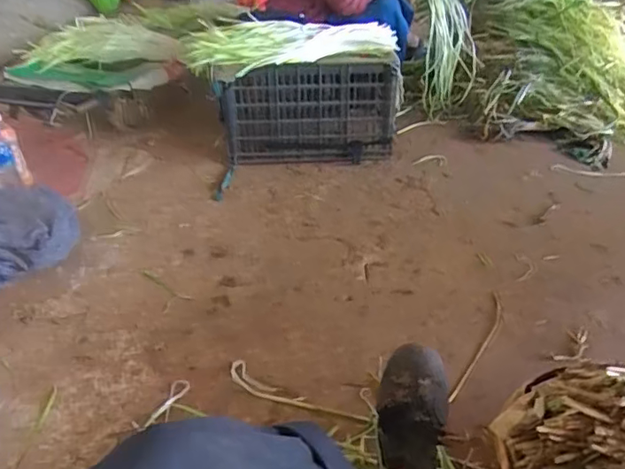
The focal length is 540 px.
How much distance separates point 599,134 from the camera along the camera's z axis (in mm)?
1806

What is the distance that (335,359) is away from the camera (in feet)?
3.288

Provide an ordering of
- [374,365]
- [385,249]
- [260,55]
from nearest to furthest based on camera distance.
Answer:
[374,365]
[385,249]
[260,55]

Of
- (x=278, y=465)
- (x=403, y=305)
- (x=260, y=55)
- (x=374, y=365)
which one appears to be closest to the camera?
(x=278, y=465)

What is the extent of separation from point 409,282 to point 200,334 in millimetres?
455

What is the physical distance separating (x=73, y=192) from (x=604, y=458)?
1343 millimetres

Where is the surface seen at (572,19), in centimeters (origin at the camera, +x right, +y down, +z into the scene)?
(98.8, -82.0, 207.2)

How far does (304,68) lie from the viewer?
1.527 metres

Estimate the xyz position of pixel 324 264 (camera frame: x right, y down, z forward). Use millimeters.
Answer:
(27, 68, 1244)

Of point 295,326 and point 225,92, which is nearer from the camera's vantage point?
point 295,326

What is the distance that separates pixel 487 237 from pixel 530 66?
922mm

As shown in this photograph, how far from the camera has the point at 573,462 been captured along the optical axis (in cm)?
55.2

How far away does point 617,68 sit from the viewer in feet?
6.484

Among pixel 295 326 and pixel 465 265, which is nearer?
pixel 295 326

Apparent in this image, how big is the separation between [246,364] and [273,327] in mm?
109

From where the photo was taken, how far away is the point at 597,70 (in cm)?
196.6

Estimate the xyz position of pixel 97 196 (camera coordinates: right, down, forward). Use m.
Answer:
(-0.569, -0.100, 1.443)

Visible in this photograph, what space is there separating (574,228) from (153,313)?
3.334 feet

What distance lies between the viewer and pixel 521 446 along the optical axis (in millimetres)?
599

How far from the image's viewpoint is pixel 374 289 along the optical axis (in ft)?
3.826

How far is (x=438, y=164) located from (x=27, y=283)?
1.146 meters

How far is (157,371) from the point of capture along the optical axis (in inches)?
38.72

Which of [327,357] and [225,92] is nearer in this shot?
[327,357]
